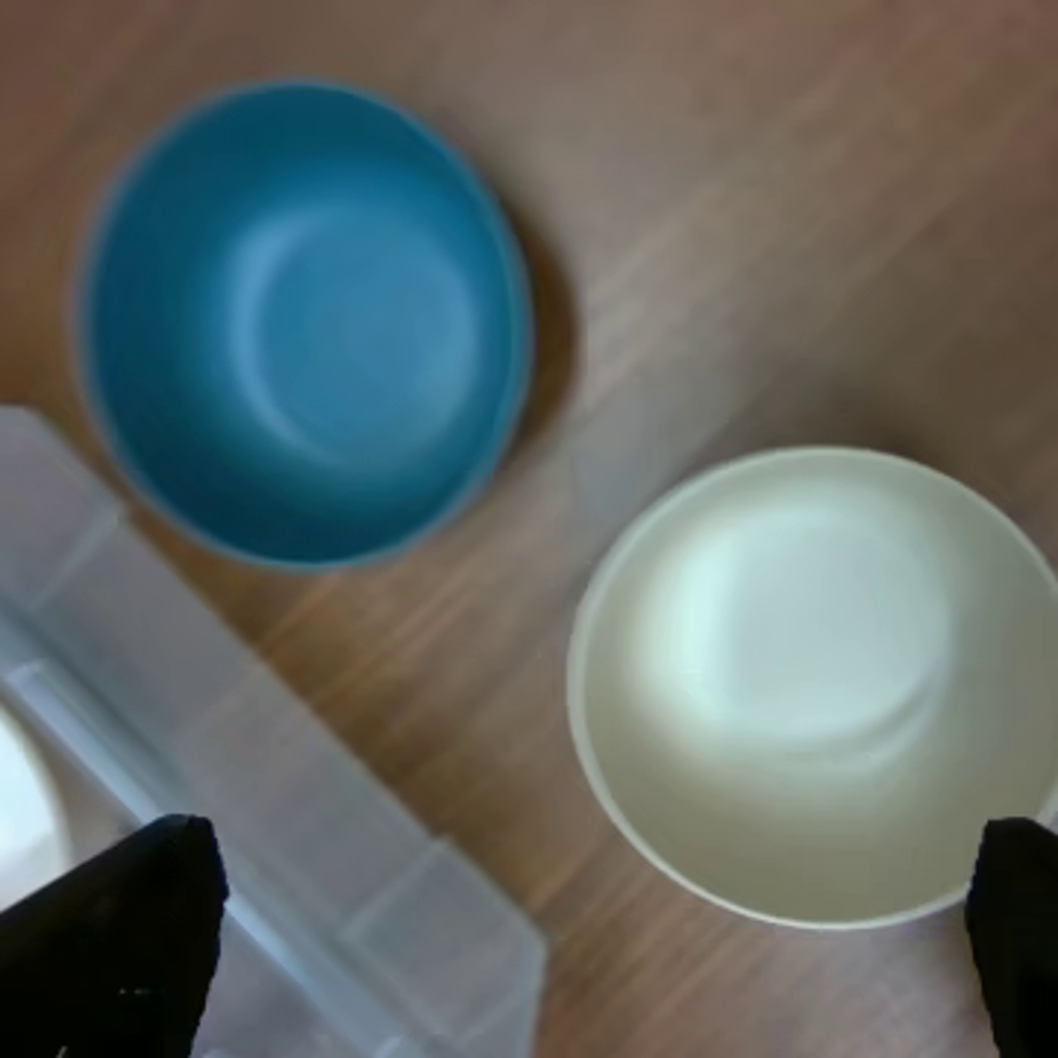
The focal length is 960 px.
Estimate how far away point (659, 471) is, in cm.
38.3
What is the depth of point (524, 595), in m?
0.401
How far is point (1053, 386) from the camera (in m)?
0.353
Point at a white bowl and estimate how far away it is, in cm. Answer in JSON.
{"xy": [827, 650], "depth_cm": 38.1}
